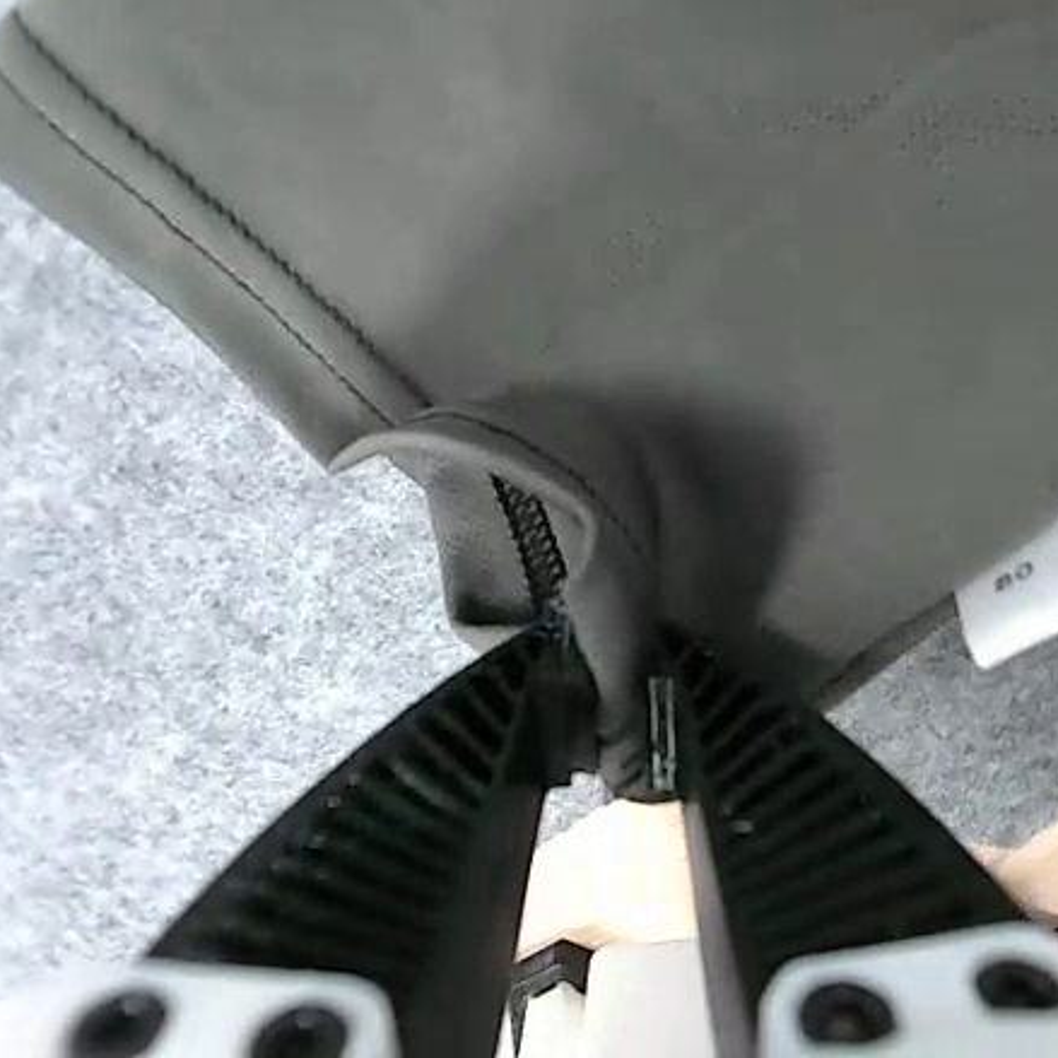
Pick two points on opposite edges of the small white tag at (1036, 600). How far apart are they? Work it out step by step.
Actual size ≈ 1.6 cm
Endpoints: (1013, 552), (1054, 637)
Size in the image = √((1054 − 1013)² + (637 − 552)²) = 94 px
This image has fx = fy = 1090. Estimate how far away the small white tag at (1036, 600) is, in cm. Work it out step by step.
Distance = focal length × actual size / size in the image = 1090 × 1.6 / 94 = 18.6 cm
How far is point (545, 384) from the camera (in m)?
0.178
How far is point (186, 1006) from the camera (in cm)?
7.2
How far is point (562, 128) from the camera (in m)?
0.165
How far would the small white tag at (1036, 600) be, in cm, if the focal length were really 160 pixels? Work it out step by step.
Distance = focal length × actual size / size in the image = 160 × 1.6 / 94 = 2.7 cm
